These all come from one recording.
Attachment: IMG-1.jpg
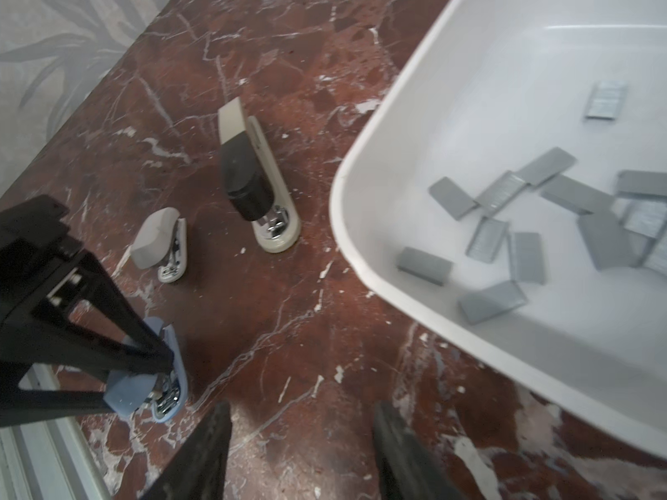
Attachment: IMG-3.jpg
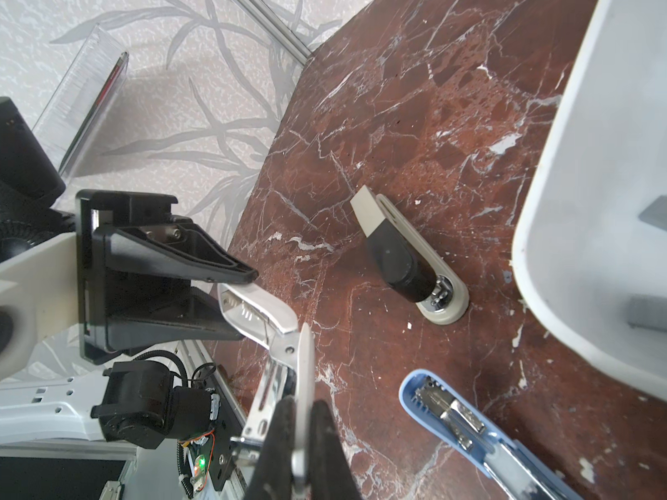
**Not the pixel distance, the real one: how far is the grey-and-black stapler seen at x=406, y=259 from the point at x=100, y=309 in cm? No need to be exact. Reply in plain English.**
19 centimeters or so.

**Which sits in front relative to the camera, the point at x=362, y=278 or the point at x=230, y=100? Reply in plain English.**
That's the point at x=362, y=278.

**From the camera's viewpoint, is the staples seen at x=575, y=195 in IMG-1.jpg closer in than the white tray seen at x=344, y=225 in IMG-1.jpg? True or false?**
false

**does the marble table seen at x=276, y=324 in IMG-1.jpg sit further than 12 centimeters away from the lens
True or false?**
true

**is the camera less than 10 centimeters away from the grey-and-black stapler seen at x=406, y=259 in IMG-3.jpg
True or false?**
false

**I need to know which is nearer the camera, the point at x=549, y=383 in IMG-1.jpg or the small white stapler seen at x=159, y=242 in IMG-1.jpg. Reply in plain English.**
The point at x=549, y=383 in IMG-1.jpg.

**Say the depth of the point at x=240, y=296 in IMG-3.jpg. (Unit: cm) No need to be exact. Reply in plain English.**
Approximately 15 centimeters.

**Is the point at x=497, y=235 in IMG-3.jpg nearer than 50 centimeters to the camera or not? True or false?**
true

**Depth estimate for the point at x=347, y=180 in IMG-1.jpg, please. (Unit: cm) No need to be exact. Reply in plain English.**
About 14 centimeters.

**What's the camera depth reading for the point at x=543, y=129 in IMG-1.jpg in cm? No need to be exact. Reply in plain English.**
Estimated at 19 centimeters.

